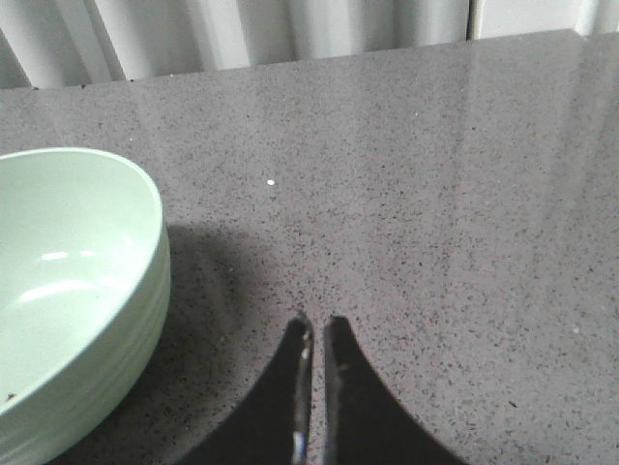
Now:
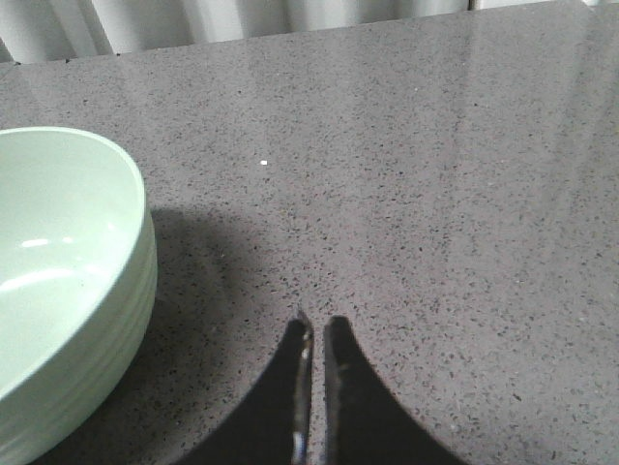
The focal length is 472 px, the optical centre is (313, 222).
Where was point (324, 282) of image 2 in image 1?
[328, 295]
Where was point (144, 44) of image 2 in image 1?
[156, 70]
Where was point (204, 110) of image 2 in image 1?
[214, 133]
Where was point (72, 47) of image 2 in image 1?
[87, 74]
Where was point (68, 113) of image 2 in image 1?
[84, 136]
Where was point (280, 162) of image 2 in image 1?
[286, 182]
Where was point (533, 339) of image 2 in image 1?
[528, 349]
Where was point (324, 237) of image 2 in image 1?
[328, 253]
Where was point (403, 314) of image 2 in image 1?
[404, 325]
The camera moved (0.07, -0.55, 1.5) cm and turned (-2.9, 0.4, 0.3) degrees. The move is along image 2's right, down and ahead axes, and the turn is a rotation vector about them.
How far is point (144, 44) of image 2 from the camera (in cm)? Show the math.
Match in image 1: (156, 70)
Lens distortion: small
Corrected for the turn = (156, 70) rotated by (2.9, -0.4, -0.3) degrees = (149, 44)
Shift in x = 149 - 144 = 5 px, too small to triangulate
Depth ≈ 58.3 cm
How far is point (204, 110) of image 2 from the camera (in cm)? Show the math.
Match in image 1: (214, 133)
Lens distortion: small
Corrected for the turn = (214, 133) rotated by (2.9, -0.4, -0.3) degrees = (209, 108)
Shift in x = 209 - 204 = 5 px, too small to triangulate
Depth ≈ 45.6 cm
